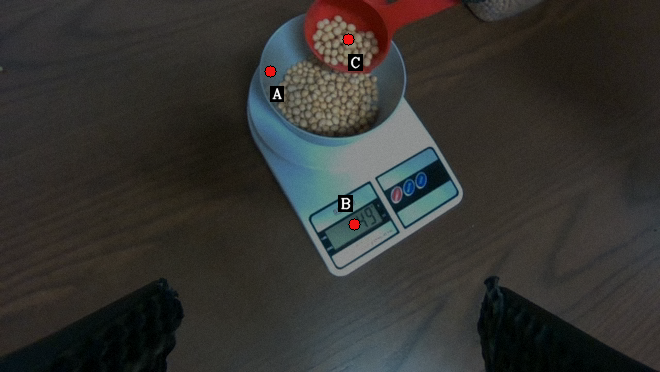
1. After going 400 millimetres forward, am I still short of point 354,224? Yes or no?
no
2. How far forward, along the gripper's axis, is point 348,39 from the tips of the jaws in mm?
201
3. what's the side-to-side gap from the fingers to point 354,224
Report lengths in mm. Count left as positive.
-20
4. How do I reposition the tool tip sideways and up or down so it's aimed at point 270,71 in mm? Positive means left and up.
[52, 34]
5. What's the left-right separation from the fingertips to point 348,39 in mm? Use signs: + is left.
-12
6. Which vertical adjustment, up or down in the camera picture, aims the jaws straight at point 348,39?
up
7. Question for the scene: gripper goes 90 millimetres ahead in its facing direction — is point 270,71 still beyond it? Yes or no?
yes
